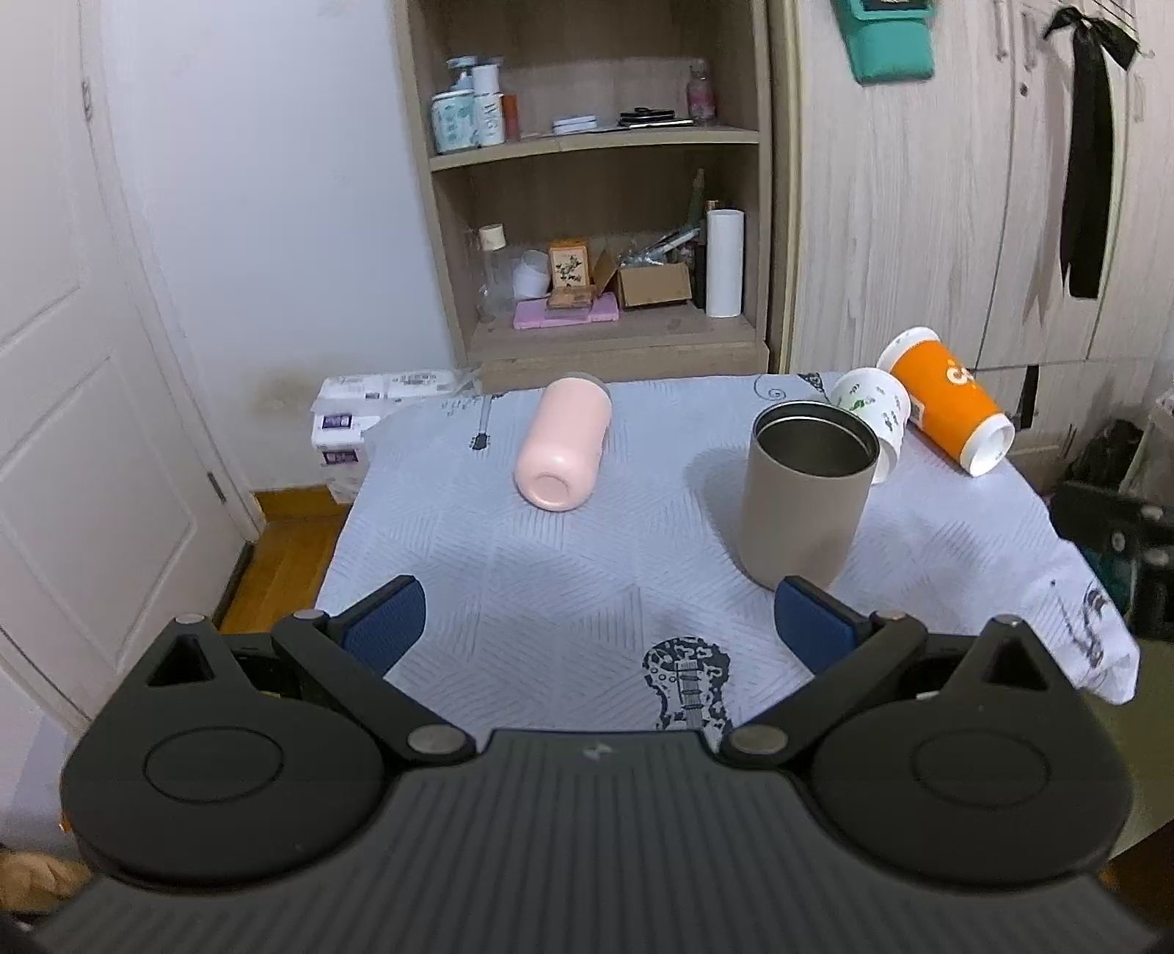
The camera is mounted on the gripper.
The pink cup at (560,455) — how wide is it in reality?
5 cm.
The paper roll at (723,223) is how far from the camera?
76 cm.
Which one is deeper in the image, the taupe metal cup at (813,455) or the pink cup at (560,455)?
The pink cup.
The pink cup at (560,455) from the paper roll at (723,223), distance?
57 cm.
